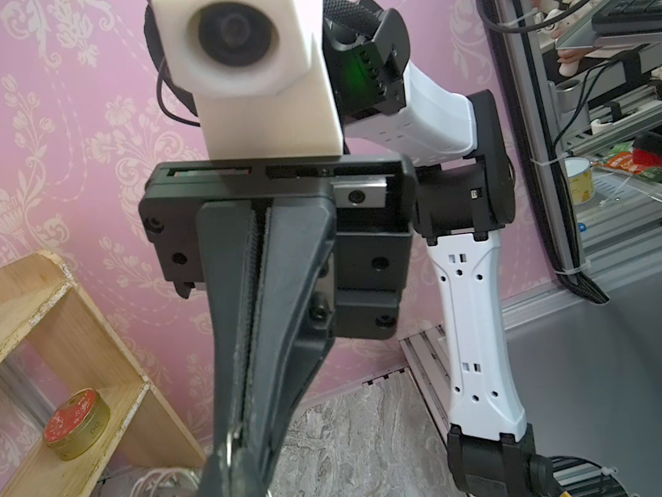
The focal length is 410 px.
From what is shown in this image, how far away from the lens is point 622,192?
0.948 meters

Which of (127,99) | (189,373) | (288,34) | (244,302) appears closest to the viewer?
(288,34)

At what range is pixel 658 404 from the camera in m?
0.618

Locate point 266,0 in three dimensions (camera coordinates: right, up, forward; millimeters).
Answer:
(-15, 51, 90)

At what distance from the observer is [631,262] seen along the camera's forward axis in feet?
2.651

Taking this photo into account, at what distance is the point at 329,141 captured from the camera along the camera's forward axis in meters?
0.154

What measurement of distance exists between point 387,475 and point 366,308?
55.7cm

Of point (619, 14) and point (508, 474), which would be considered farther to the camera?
point (619, 14)

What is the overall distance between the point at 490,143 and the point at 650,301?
452mm

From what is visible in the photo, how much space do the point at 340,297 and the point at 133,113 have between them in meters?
0.555

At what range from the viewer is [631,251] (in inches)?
32.56

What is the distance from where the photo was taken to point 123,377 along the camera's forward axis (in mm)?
656

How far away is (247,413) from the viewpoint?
107 mm

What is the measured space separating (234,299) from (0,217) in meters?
0.728

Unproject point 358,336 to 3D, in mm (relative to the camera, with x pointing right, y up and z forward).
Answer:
(9, -33, 178)

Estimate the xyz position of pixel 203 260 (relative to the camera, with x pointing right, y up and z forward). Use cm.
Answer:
(-4.2, -0.4, 13.0)

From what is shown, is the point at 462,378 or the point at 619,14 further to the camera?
the point at 619,14

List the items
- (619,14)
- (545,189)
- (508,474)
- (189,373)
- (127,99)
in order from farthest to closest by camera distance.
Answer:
(189,373)
(545,189)
(127,99)
(619,14)
(508,474)

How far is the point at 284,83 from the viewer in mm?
105

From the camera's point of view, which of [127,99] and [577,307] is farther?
[577,307]

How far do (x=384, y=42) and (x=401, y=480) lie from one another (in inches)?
22.39

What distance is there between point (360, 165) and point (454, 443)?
42.0 centimetres

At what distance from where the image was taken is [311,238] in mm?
133
